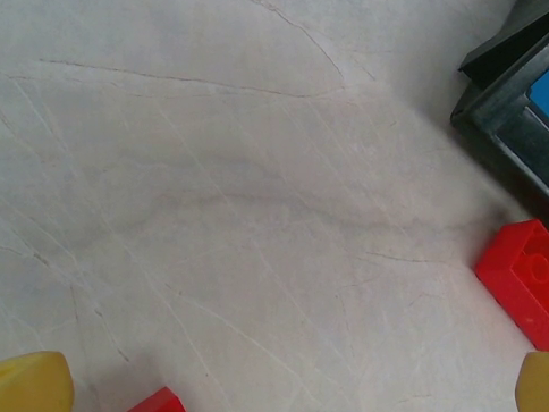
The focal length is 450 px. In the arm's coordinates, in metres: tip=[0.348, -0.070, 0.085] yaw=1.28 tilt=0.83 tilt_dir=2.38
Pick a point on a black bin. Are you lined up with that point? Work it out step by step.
Black bin: pixel (547, 162)
Going straight down, the gripper lands at: (206, 360)
Offset right in the image ≈ 0.130 m
Offset up in the image ≈ 0.076 m
Image right, in the arm's axes = (cos(yaw), sin(yaw)) = (cos(1.28), sin(1.28)) = (0.287, 0.958)
Image up, in the arm's axes = (-sin(yaw), cos(yaw)) = (-0.958, 0.287)
Move = offset right × image right + offset up × image up = 0.130 × (0.287, 0.958) + 0.076 × (-0.958, 0.287) = (-0.035, 0.146) m
New position = tip + move = (0.348, -0.070) + (-0.035, 0.146) = (0.313, 0.076) m
Distance to move = √((-0.035)² + 0.146²) = 0.150 m
Lined up (within 0.02 m)? 0.150 ≥ 0.02, so no
